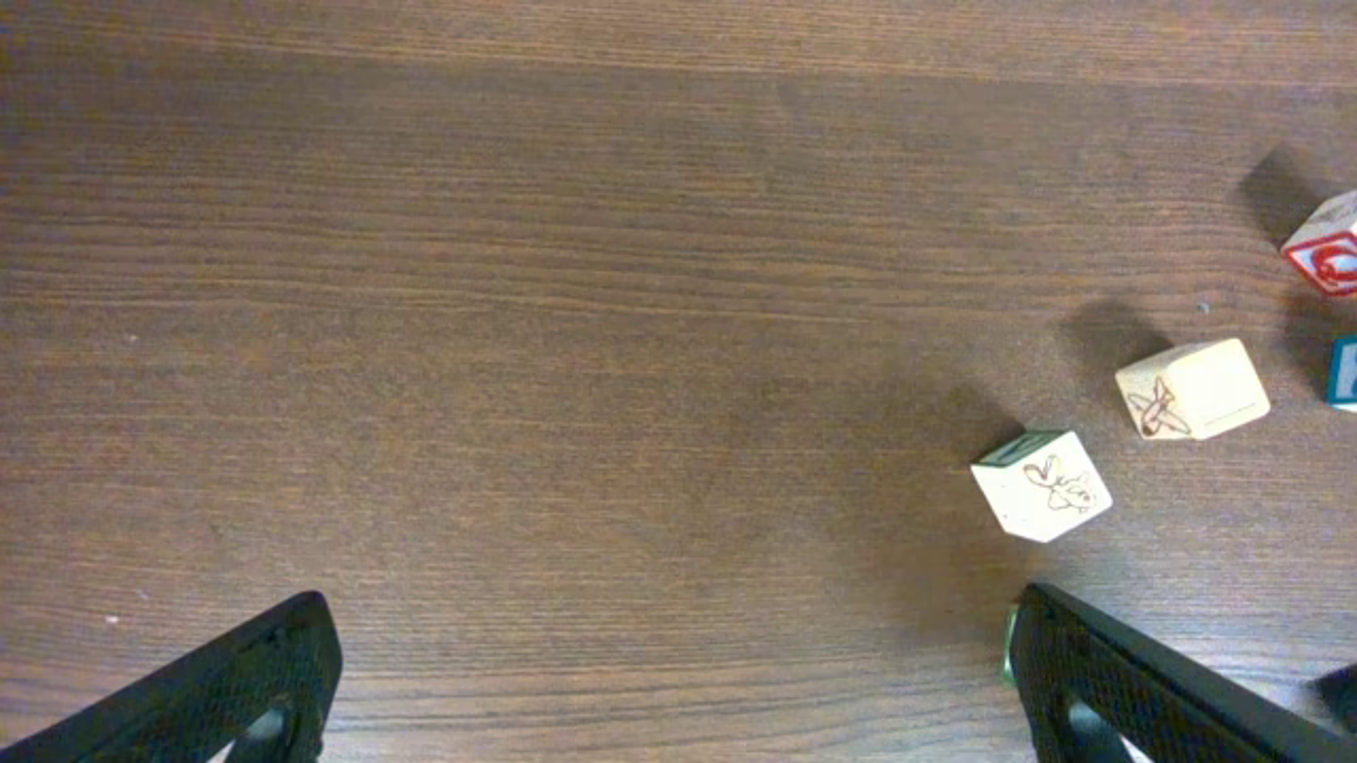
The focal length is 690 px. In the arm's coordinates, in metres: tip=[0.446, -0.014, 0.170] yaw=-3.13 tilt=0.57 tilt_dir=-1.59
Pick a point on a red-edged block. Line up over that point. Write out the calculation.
Red-edged block: pixel (1322, 246)
Where the gripper would land: (666, 519)
Gap right in the picture ≈ 0.263 m
Gap up in the picture ≈ 0.112 m
Picture right, in the arm's axes = (cos(yaw), sin(yaw)) = (cos(-3.13), sin(-3.13)) = (-1.000, -0.012)
Picture up, in the arm's axes = (-sin(yaw), cos(yaw)) = (0.012, -1.000)
Move = gap right · picture right + gap up · picture up = 0.263 · (-1.000, -0.012) + 0.112 · (0.012, -1.000) = (-0.262, -0.115) m
Target = tip + move = (0.446, -0.014) + (-0.262, -0.115) = (0.184, -0.129) m
Distance to move = √((-0.262)² + (-0.115)²) = 0.286 m
Lined up before the move (within 0.02 m)? 0.286 ≥ 0.02, so no
